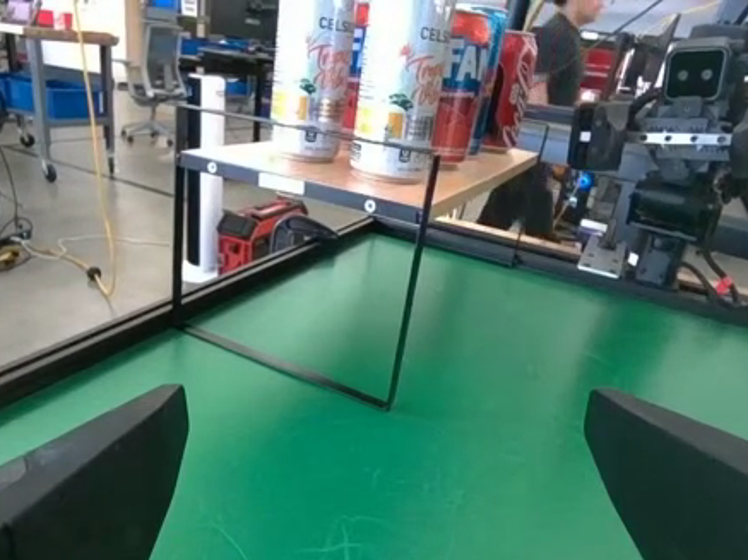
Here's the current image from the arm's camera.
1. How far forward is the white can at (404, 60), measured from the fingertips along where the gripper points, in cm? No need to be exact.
32
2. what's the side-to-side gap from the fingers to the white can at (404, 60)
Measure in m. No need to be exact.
right 0.03
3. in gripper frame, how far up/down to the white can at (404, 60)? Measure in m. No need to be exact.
up 0.09
